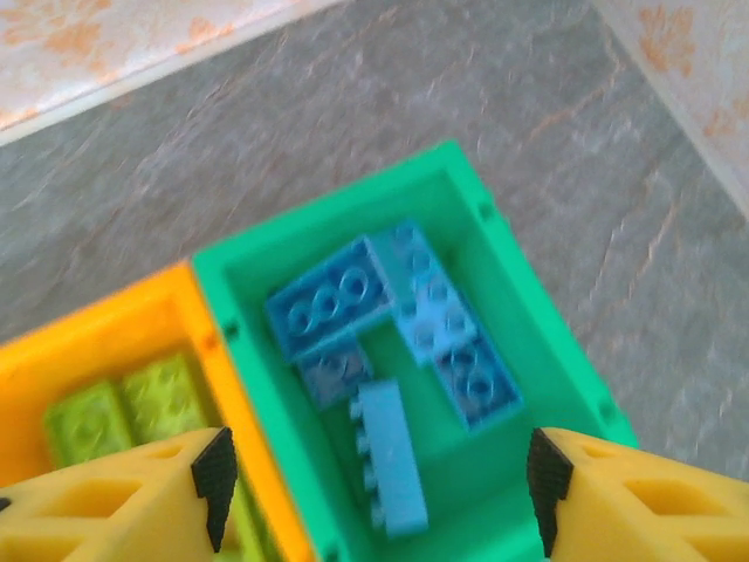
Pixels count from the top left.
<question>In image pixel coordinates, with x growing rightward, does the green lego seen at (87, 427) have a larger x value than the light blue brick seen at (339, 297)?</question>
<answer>no</answer>
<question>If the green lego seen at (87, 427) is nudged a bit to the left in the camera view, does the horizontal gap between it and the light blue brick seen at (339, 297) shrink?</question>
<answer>no</answer>
